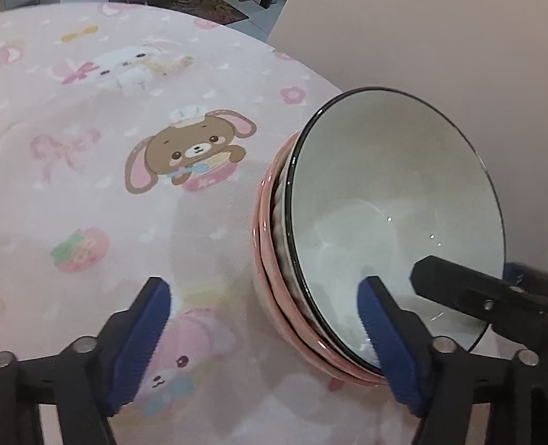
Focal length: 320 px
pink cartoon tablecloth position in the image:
(59,160)
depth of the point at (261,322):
15.7cm
